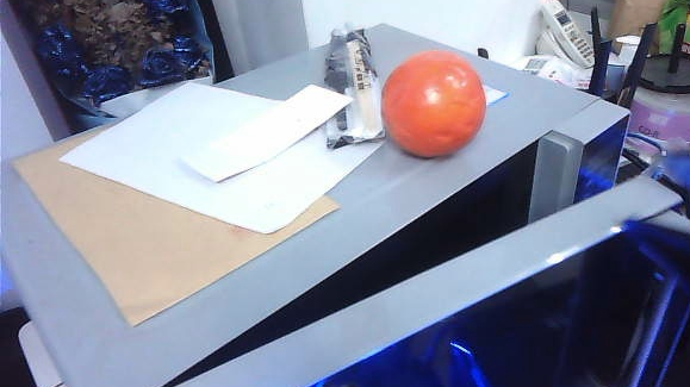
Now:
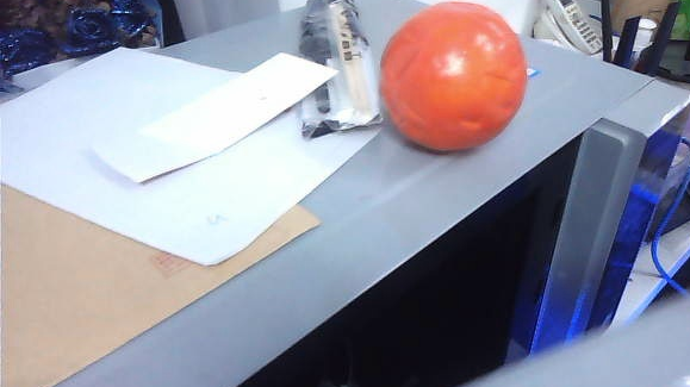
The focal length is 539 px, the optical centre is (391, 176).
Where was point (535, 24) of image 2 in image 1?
[537, 41]
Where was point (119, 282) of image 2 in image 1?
[210, 244]
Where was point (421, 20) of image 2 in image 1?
[408, 66]
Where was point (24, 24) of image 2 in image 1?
[108, 62]
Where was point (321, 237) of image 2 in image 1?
[340, 216]
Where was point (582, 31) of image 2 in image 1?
[579, 47]
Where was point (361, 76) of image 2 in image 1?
[371, 102]
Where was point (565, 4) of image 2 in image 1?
[563, 23]
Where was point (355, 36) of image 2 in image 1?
[367, 69]
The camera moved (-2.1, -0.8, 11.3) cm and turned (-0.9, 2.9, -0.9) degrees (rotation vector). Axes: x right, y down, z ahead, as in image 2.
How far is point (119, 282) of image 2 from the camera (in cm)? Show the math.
In image 1: (210, 244)
Lens distortion: small
Without the rotation = (210, 244) rotated by (0.9, -2.9, 0.9) degrees = (178, 233)
Parallax in x = 178 - 119 = 59 px
Pixels from centre = 178 - 391 = -213 px
Depth = (focal length * move right - pixels from centre * move ahead) / parallax = (539 * (-2.1) - (-213) * 11.3) / 59 = (-1131.9 - (-2406.9)) / 59 = 1275 / 59 = 21.6 cm
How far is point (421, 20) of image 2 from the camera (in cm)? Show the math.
In image 1: (408, 66)
Lens distortion: small
Without the rotation = (408, 66) rotated by (0.9, -2.9, 0.9) degrees = (383, 57)
Parallax in x = 383 - 421 = -38 px
Pixels from centre = 383 - 391 = -8 px
Depth = (focal length * move right - pixels from centre * move ahead) / parallax = (539 * (-2.1) - (-8) * 11.3) / (-38) = (-1131.9 - (-90.4)) / (-38) = -1041.5 / (-38) = 27.4 cm
